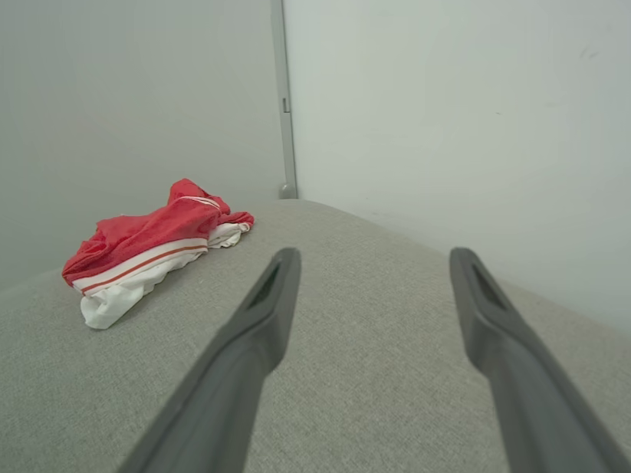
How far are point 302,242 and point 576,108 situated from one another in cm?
40.9

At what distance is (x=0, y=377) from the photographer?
34.3 cm

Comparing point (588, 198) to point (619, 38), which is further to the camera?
point (588, 198)

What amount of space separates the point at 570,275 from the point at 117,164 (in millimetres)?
829

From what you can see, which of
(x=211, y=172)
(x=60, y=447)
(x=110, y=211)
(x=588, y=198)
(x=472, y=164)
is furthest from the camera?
(x=211, y=172)

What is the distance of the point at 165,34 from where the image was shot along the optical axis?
0.745 meters

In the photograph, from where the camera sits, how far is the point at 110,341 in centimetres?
35.9

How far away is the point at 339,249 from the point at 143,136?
1.692ft

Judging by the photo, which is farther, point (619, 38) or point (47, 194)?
point (47, 194)

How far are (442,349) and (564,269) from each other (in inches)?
13.05

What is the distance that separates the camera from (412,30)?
621mm

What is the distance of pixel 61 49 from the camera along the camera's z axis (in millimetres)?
661

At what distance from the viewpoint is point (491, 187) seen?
57.9 centimetres

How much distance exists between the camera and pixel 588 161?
454 mm

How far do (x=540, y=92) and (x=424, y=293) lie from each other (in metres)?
0.340

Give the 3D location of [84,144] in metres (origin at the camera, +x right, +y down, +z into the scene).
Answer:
(-0.416, -0.167, 0.729)

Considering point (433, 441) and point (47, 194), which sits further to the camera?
point (47, 194)

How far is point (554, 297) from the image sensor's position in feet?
1.758

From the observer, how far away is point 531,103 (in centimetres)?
49.5

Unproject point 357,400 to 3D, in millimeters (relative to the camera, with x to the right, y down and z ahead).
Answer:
(31, 123, 277)

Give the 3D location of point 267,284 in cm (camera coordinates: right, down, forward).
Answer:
(-1.2, 1.2, 9.5)

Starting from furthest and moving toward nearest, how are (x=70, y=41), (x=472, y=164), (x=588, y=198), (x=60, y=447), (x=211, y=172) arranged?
(x=211, y=172)
(x=70, y=41)
(x=472, y=164)
(x=588, y=198)
(x=60, y=447)

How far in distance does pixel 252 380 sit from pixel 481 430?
0.790ft
